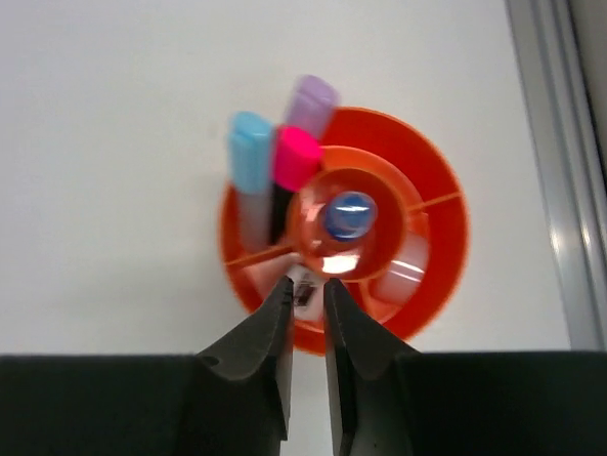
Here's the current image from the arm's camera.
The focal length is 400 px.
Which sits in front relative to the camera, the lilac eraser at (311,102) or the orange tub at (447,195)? the lilac eraser
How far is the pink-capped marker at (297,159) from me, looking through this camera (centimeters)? 21.5 cm
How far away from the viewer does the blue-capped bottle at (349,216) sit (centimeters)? 17.2 cm
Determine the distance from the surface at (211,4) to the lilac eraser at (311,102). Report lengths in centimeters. 21.3 cm
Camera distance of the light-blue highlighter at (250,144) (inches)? 7.9 in
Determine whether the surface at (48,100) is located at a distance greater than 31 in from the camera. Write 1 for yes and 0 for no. 0
